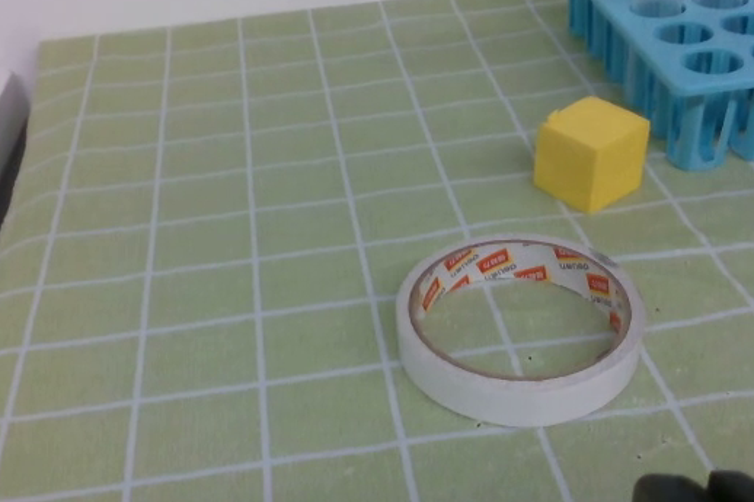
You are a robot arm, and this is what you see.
Question: Could a parallel gripper set to 3.1 centimeters close around the yellow cube at pixel <593, 152>? Answer yes or no.
Answer: no

Question: Report the depth value at the tape roll at pixel <520, 331>. Give it in cm. Tell me briefly.
Answer: Along the camera's viewing axis, the tape roll at pixel <520, 331> is 35.3 centimeters out.

